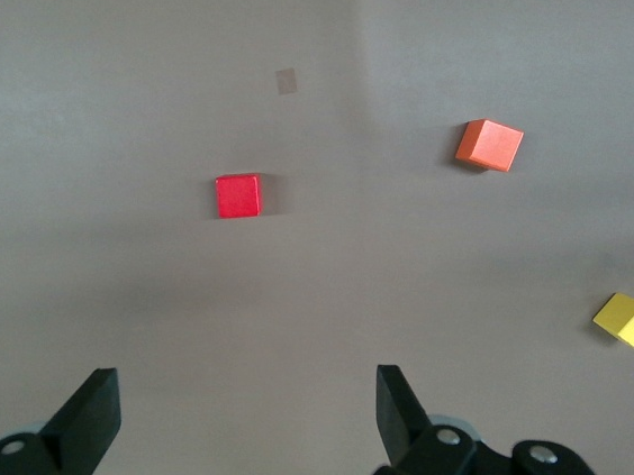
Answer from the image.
Find the true width of the small matte red cube at <237, 189>. A rough figure will do. Tell me briefly. -> Just about 2 inches.
Is the breadth of the orange cube at <490, 143> smaller than 1.4 inches? (Y/N) -> N.
